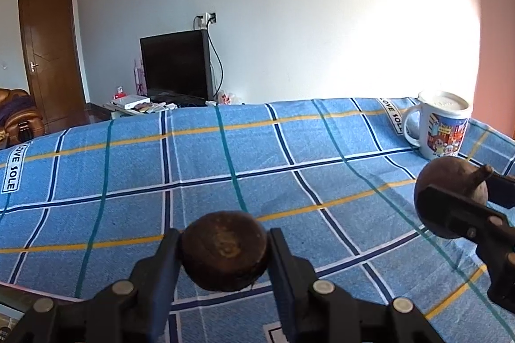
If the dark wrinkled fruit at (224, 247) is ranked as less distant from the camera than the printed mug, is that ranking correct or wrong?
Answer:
correct
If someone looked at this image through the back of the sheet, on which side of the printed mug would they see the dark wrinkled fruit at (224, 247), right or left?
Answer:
right
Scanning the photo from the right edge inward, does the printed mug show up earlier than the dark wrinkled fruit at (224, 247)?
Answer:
yes
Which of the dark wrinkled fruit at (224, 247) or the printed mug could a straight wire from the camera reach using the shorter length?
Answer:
the dark wrinkled fruit
